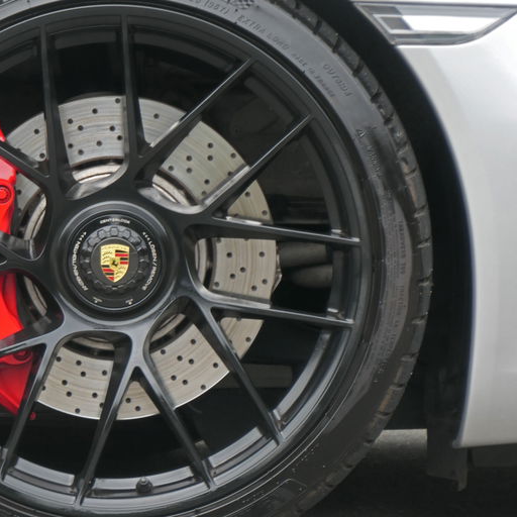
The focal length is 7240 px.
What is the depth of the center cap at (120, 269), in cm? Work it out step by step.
Opposite edges: (114, 214), (114, 312)
Real size ~ 10.5 cm
Apparent size = 312 - 214 = 98 px
Distance = focal length * real size / apparent size = 7240 * 10.5 / 98 = 775.7 cm
